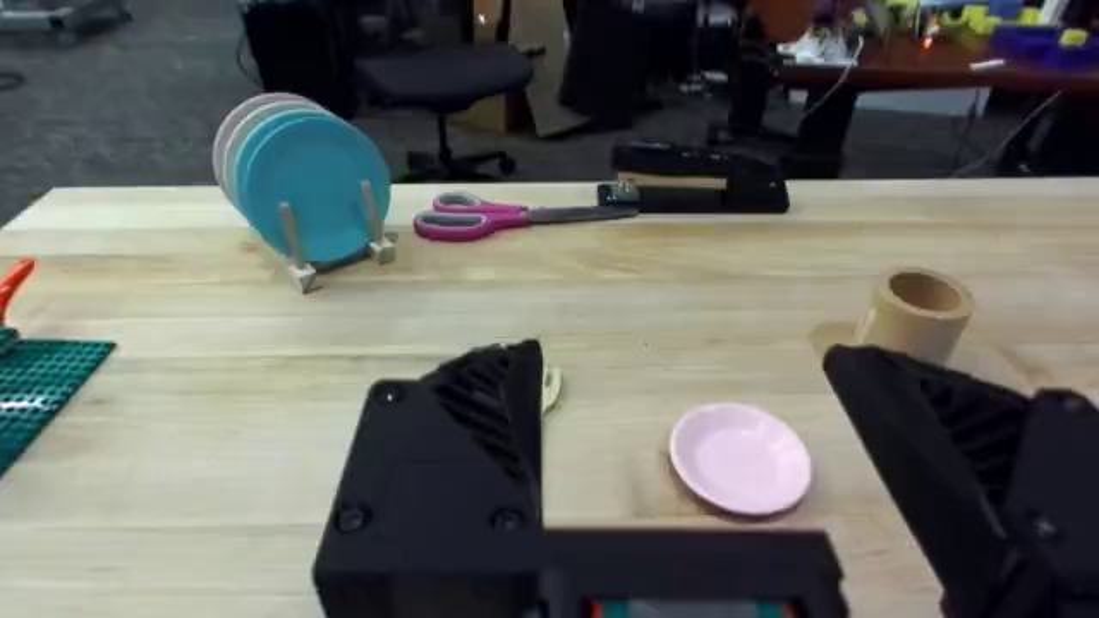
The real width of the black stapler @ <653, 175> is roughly 61 mm.
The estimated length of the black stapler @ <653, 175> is 158 mm.
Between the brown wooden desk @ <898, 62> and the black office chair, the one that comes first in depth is the brown wooden desk.
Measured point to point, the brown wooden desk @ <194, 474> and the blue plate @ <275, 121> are 261 mm apart.
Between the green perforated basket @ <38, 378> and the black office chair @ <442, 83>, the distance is 1666 mm.
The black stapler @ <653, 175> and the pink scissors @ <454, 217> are 190 mm apart.
